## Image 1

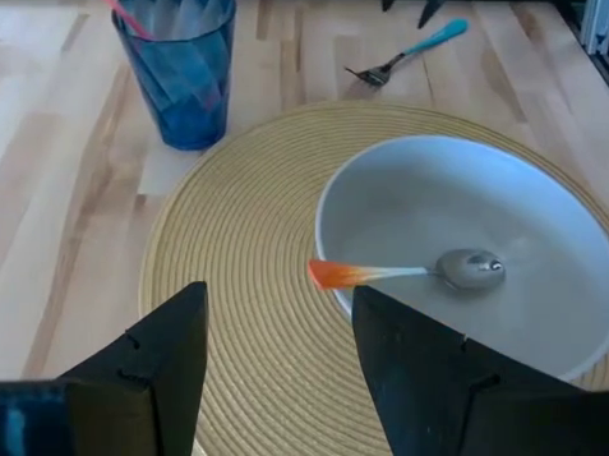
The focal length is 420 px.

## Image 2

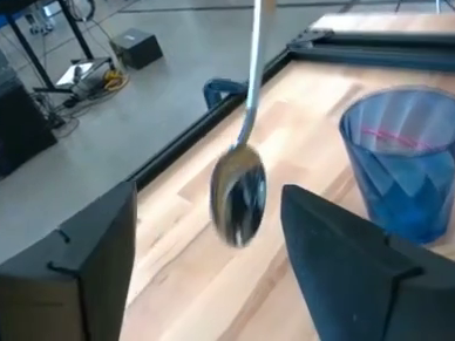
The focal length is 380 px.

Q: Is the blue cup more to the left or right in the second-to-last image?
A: left
